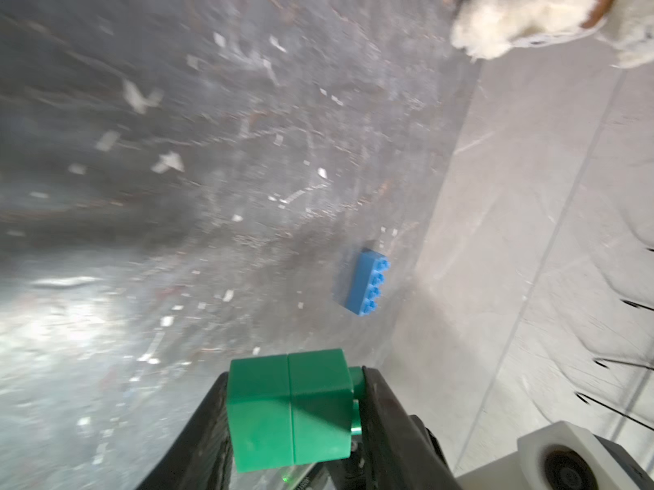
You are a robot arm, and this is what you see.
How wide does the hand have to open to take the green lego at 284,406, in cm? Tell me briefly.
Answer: Measured across, the green lego at 284,406 comes to 3.6cm.
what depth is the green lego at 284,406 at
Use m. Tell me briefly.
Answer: From the viewpoint of this photo, the green lego at 284,406 is 0.075m away.
